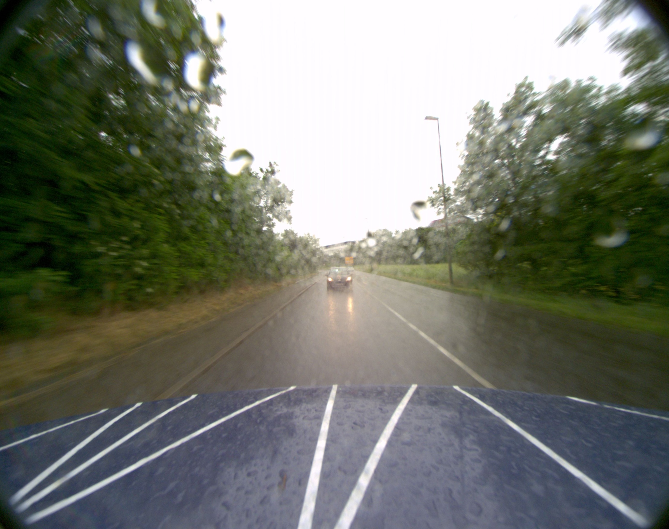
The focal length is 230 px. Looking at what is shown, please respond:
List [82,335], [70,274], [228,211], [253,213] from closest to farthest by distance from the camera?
[82,335]
[70,274]
[228,211]
[253,213]

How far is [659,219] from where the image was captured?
23.8ft

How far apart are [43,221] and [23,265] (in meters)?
1.73

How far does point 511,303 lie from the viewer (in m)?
8.01

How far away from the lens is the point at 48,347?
416 centimetres

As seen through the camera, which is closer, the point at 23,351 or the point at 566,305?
the point at 23,351

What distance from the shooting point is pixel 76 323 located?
197 inches

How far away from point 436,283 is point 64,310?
16.5m

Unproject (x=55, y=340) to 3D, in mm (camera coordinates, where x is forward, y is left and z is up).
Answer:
(4283, 5109, -1335)

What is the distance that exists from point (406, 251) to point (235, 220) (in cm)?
5537

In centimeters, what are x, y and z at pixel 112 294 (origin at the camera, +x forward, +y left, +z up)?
(556, 529, -65)

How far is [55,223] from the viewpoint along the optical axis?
13.7ft

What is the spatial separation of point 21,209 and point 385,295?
11.6m

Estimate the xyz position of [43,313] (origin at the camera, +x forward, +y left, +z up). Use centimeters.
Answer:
(466, 579, -93)

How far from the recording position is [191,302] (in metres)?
8.55

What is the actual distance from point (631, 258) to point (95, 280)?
15003 mm

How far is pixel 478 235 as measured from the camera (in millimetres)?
11603

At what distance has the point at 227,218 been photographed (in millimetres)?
11145

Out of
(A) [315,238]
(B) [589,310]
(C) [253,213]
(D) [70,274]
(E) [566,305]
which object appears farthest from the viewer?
(A) [315,238]

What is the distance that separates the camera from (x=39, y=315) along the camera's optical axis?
4.56 metres

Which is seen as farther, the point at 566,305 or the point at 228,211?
the point at 228,211

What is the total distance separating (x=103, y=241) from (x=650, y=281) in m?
16.4

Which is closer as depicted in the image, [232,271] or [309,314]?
[309,314]
